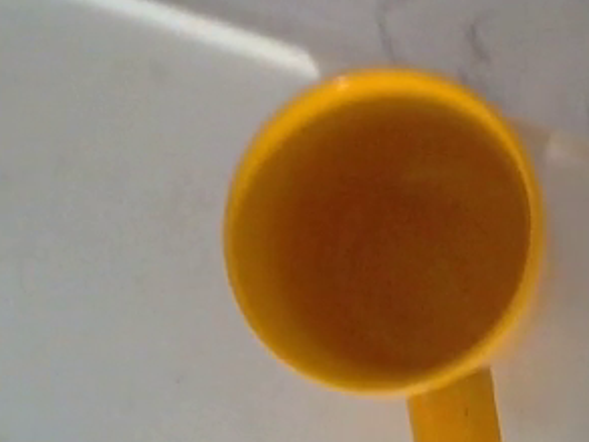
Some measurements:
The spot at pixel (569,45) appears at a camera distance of 283 millimeters.
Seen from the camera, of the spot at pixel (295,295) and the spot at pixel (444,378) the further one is the spot at pixel (295,295).
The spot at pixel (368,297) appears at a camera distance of 281 millimeters.
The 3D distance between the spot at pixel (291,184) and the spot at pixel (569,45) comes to 127 millimeters.
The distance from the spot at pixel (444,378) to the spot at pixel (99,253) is 188 millimeters.
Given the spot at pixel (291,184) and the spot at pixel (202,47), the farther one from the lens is the spot at pixel (202,47).
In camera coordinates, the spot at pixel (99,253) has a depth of 332 millimeters.
